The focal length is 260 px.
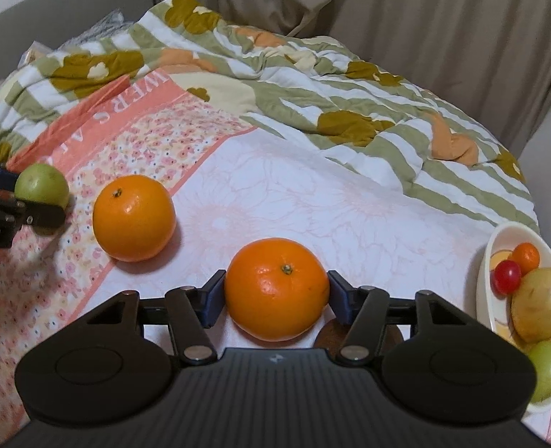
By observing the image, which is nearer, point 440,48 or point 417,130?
point 417,130

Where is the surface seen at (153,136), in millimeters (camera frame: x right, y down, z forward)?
(-124, -87, 241)

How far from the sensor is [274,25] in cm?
100.2

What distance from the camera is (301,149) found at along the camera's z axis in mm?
289

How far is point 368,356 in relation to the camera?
0.057m

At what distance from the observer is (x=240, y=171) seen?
8.93 inches

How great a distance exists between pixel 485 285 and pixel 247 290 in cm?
17.5

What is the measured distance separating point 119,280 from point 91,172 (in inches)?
4.74

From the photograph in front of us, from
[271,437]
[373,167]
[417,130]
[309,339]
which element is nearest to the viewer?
[271,437]

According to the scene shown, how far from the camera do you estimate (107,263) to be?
0.529ft

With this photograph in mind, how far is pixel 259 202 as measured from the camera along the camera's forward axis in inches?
8.28

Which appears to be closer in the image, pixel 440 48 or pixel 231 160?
pixel 231 160

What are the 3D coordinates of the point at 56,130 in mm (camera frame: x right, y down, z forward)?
(-242, -99, 207)

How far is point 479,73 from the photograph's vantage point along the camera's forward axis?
807mm

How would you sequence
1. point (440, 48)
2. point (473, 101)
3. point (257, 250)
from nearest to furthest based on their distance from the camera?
point (257, 250), point (440, 48), point (473, 101)

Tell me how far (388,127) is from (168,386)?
722mm

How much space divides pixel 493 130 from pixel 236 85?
4.161 feet

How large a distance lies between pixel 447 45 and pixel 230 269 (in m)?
1.295

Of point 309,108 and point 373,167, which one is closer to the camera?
point 373,167

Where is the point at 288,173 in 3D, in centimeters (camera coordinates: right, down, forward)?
(1.2, -4.4, 23.3)

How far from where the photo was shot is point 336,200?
0.728 feet

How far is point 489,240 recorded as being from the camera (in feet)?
0.581

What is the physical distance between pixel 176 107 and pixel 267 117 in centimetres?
33.1
